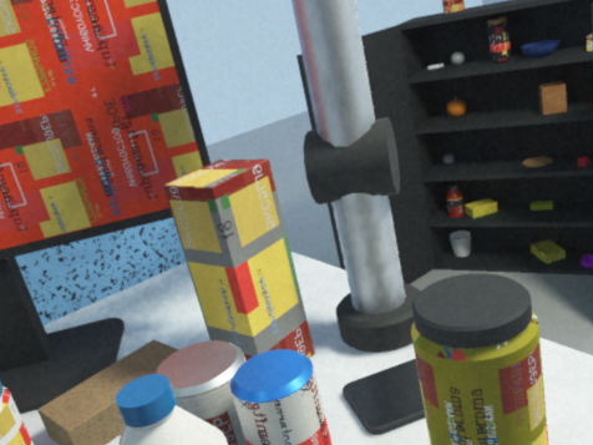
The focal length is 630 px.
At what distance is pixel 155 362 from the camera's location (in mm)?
633

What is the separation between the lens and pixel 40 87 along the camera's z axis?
64.1 cm

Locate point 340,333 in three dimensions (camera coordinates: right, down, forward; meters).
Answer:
(0.046, 0.116, 0.654)

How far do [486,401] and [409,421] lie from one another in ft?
0.495

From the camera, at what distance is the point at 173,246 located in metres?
1.049

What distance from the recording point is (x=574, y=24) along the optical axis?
1943 millimetres

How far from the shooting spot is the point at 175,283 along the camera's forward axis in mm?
906

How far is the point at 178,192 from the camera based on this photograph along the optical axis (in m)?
0.561

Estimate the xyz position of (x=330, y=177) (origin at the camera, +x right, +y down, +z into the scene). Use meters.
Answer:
(0.031, -0.040, 0.575)

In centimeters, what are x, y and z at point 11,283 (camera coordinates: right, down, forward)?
(-31.9, 6.9, 70.9)

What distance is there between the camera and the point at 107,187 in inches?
26.76

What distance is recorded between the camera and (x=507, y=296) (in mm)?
387

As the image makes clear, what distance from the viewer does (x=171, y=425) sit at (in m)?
0.340
